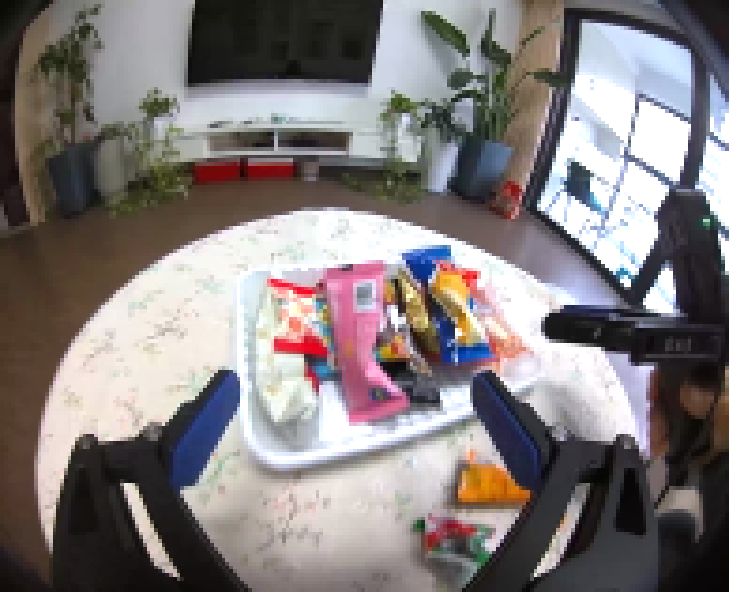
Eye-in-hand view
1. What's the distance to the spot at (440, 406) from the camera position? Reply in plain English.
The spot at (440, 406) sits about 8.0 inches away.
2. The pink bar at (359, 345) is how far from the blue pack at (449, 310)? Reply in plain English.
~3.8 inches
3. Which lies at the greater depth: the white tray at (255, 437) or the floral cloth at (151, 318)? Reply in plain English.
Probably the floral cloth.
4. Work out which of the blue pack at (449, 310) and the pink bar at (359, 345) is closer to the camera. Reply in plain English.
The closer one is the pink bar.
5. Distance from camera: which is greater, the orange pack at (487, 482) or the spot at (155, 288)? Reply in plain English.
I think the spot at (155, 288).
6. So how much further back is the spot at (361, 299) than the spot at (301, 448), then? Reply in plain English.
Close to 1.6 inches.
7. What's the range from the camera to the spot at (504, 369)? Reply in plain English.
Close to 9.2 inches.
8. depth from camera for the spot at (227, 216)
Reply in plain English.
Roughly 53.6 inches from the viewpoint.
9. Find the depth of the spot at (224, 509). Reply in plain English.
Looks like 4.8 inches.
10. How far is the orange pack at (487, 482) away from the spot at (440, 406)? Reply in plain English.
About 2.9 inches, straight-line.
